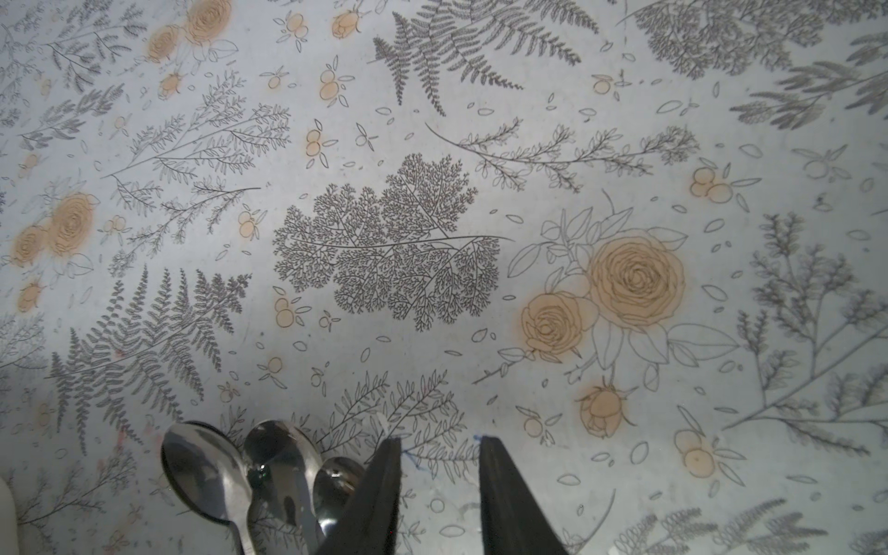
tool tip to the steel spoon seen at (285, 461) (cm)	9
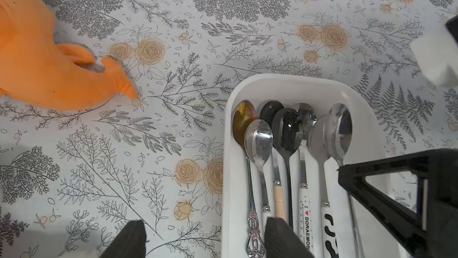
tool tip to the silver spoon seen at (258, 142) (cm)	19
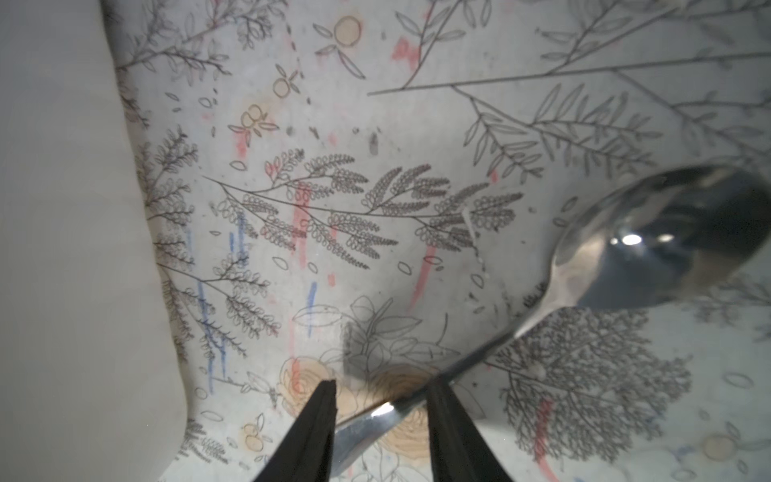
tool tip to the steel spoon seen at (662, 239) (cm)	9
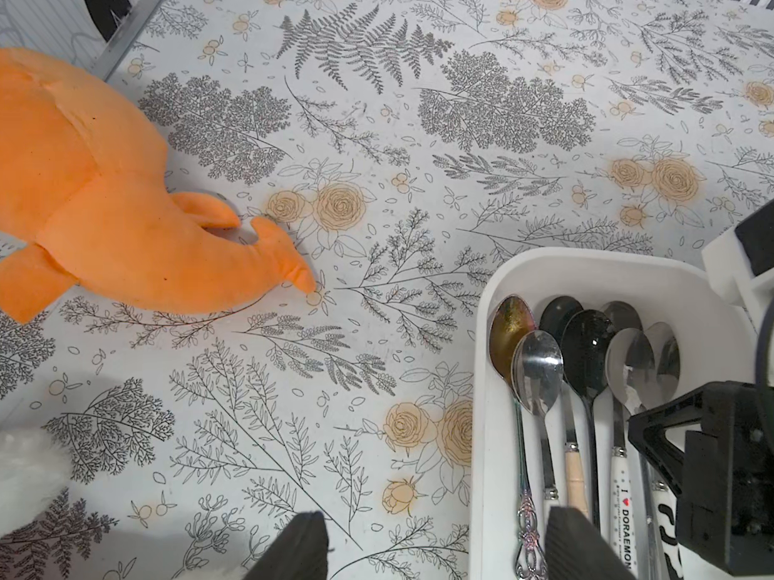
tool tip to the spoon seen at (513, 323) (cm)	20
